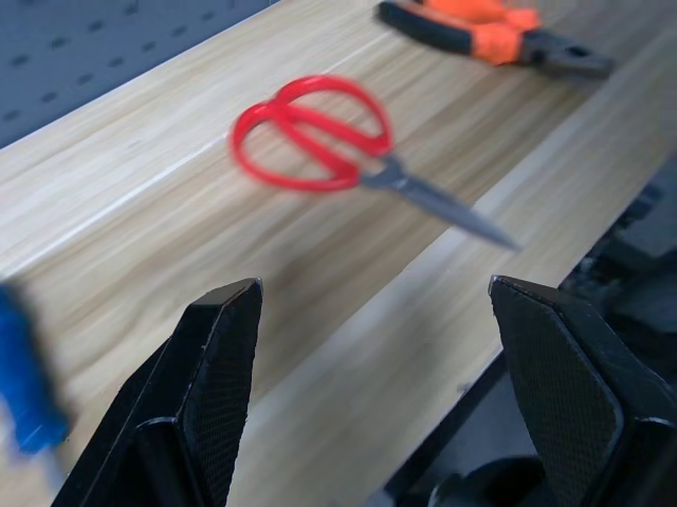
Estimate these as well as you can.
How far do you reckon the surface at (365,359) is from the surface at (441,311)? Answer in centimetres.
3.9
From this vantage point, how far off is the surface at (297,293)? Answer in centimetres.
18.9
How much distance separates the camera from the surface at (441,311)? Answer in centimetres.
18.1
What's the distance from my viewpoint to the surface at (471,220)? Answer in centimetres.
20.2
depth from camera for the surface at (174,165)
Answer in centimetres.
23.7
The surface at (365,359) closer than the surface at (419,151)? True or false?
True.
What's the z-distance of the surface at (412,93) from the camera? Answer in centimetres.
25.6
